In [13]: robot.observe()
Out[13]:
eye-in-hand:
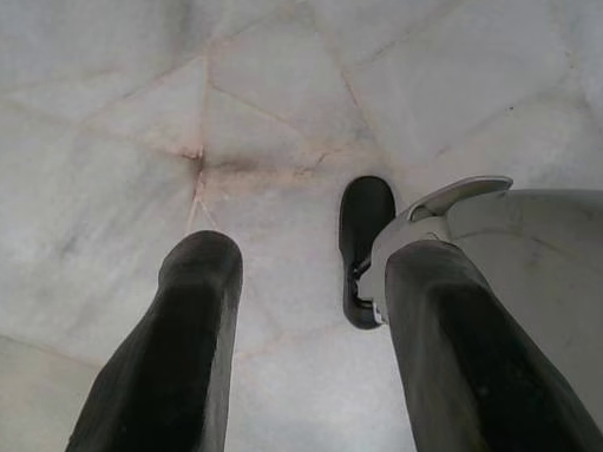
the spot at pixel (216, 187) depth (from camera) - 608 millimeters
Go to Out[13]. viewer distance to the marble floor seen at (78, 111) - 607 millimeters
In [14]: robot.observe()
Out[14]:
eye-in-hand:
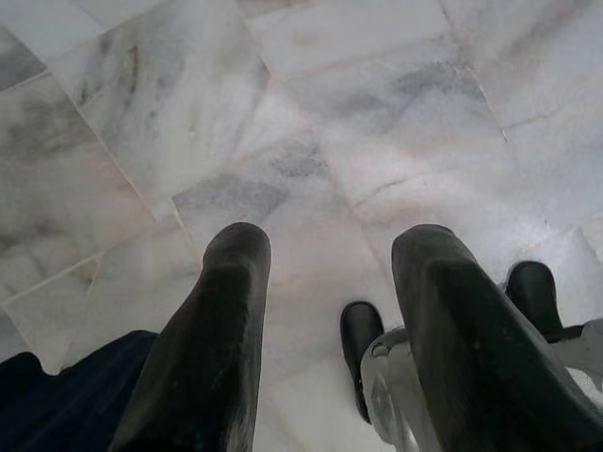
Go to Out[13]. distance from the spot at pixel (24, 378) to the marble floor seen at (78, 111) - 379 millimeters
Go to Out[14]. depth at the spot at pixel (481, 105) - 634 millimeters
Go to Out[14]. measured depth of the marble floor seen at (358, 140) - 627 millimeters
